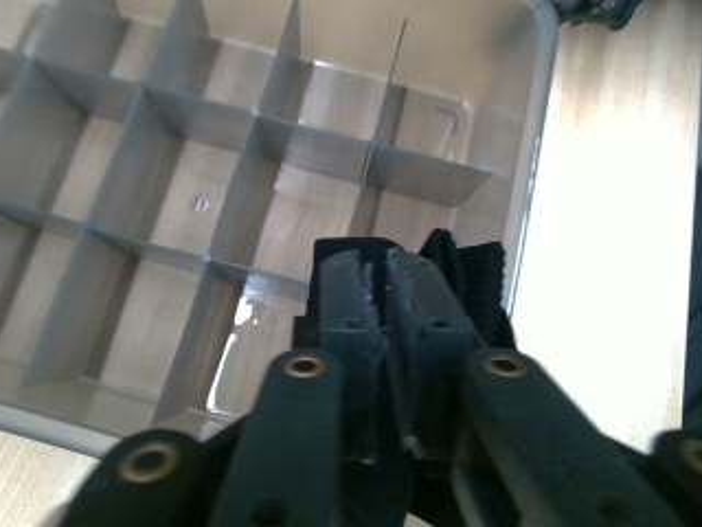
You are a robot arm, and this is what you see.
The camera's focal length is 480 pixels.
Input: Depth of the spot at pixel (x=145, y=222) from the viewer? In mm, please.
Output: 259
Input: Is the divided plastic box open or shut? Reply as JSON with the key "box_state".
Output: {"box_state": "open"}
Input: whether the spot at pixel (x=134, y=91) is farther from the viewer than the spot at pixel (x=349, y=200)
Yes or no?
Output: no
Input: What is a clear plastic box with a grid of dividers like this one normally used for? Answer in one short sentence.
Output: It is normally used for sorting and storing small items in separate sections.
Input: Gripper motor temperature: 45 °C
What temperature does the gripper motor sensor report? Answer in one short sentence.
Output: The gripper motor temperature is 45 °C.
Input: The spot at pixel (x=303, y=60) is it farther from camera than the box wall at pixel (x=525, y=143)? Yes or no?
Output: yes
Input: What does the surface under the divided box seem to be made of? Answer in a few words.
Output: Light wood or wood-effect laminate
